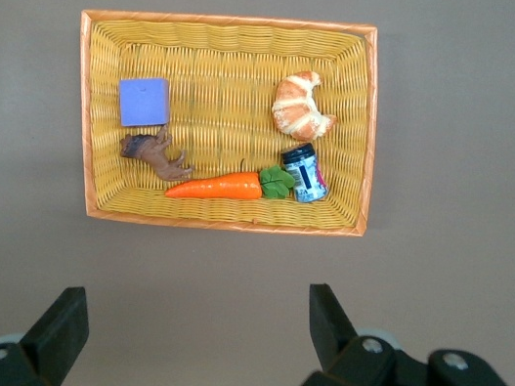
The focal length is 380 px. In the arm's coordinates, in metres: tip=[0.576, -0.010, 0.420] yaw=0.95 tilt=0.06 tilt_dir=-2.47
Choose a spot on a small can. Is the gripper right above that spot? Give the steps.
Small can: at (299, 158)
Where the gripper would land: (232, 165)
Gap right in the image ≈ 0.096 m
Gap up in the image ≈ 0.014 m
Image right, in the arm's axes = (cos(yaw), sin(yaw)) = (cos(0.95), sin(0.95)) = (0.582, 0.813)
Image up, in the arm's axes = (-sin(yaw), cos(yaw)) = (-0.813, 0.582)
Move = gap right × image right + gap up × image up = 0.096 × (0.582, 0.813) + 0.014 × (-0.813, 0.582) = (0.044, 0.086) m
Target = tip + move = (0.576, -0.010) + (0.044, 0.086) = (0.620, 0.076) m
Distance to move = √(0.044² + 0.086²) = 0.097 m
Lined up (within 0.02 m)? 0.097 ≥ 0.02, so no
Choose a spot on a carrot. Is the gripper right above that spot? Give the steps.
Carrot: at (236, 185)
Where the gripper would land: (232, 165)
Gap right in the image ≈ 0.008 m
Gap up in the image ≈ -0.025 m
Image right, in the arm's axes = (cos(yaw), sin(yaw)) = (cos(0.95), sin(0.95)) = (0.582, 0.813)
Image up, in the arm's axes = (-sin(yaw), cos(yaw)) = (-0.813, 0.582)
Move = gap right × image right + gap up × image up = 0.008 × (0.582, 0.813) + (-0.025) × (-0.813, 0.582) = (0.025, -0.008) m
Target = tip + move = (0.576, -0.010) + (0.025, -0.008) = (0.601, -0.018) m
Distance to move = √(0.025² + (-0.008)²) = 0.026 m
Lined up (within 0.02 m)? 0.026 ≥ 0.02, so no
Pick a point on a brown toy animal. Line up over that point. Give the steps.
Brown toy animal: at (148, 149)
Where the gripper would land: (232, 165)
Gap right in the image ≈ -0.119 m
Gap up in the image ≈ 0.029 m
Image right, in the arm's axes = (cos(yaw), sin(yaw)) = (cos(0.95), sin(0.95)) = (0.582, 0.813)
Image up, in the arm's axes = (-sin(yaw), cos(yaw)) = (-0.813, 0.582)
Move = gap right × image right + gap up × image up = -0.119 × (0.582, 0.813) + 0.029 × (-0.813, 0.582) = (-0.093, -0.080) m
Target = tip + move = (0.576, -0.010) + (-0.093, -0.080) = (0.483, -0.090) m
Distance to move = √((-0.093)² + (-0.080)²) = 0.123 m
Lined up to begin with (within 0.02 m)? 0.123 ≥ 0.02, so no
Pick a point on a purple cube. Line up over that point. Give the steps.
Purple cube: at (143, 97)
Where the gripper would land: (232, 165)
Gap right in the image ≈ -0.115 m
Gap up in the image ≈ 0.101 m
Image right, in the arm's axes = (cos(yaw), sin(yaw)) = (cos(0.95), sin(0.95)) = (0.582, 0.813)
Image up, in the arm's axes = (-sin(yaw), cos(yaw)) = (-0.813, 0.582)
Move = gap right × image right + gap up × image up = -0.115 × (0.582, 0.813) + 0.101 × (-0.813, 0.582) = (-0.149, -0.035) m
Target = tip + move = (0.576, -0.010) + (-0.149, -0.035) = (0.427, -0.045) m
Distance to move = √((-0.149)² + (-0.035)²) = 0.153 m
Lined up to begin with (within 0.02 m)? 0.153 ≥ 0.02, so no
